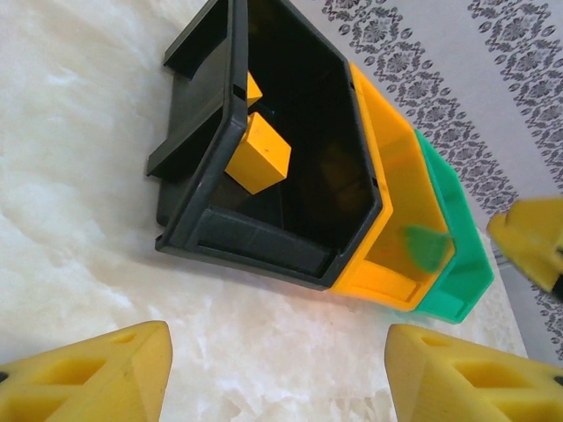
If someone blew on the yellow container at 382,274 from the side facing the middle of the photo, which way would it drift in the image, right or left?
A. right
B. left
A.
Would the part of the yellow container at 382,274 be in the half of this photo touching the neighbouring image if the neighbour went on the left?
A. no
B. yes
A.
